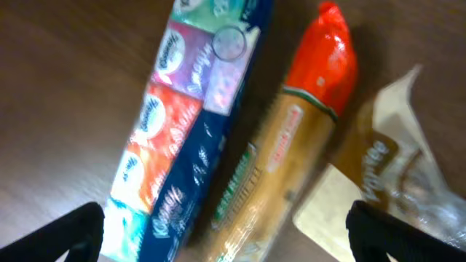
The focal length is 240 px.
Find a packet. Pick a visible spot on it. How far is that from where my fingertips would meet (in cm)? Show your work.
Where the fingertips would meet: pixel (231, 214), depth ≈ 9.5 cm
Packet: pixel (285, 148), depth ≈ 17.0 cm
Ahead = object depth - fingertip depth = 17.0 - 9.5 = 7.5 cm
Right of the fingertips ≈ 3.8 cm
Down from the fingertips ≈ -2.2 cm
Straight-line distance = √(ahead² + right² + down²) = √(7.5² + 3.8² + (-2.2)²) = 8.7 cm
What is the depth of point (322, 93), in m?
0.173
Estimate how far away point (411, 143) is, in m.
0.189
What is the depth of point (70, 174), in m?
0.274
